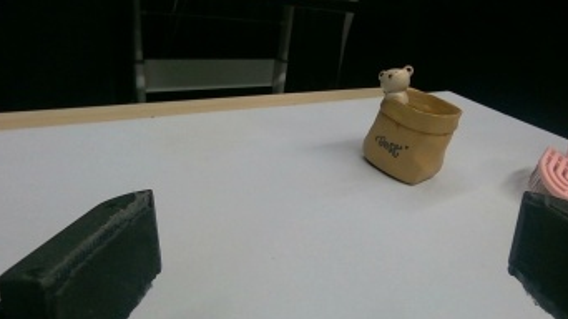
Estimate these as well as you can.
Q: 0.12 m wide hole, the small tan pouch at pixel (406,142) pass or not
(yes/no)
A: Yes
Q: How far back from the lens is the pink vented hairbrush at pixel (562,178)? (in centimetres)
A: 36.7 cm, roughly.
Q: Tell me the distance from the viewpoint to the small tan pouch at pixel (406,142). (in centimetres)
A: Estimated at 34.7 cm.
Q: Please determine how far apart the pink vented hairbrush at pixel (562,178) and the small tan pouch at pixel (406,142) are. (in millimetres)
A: Estimated: 173 mm.
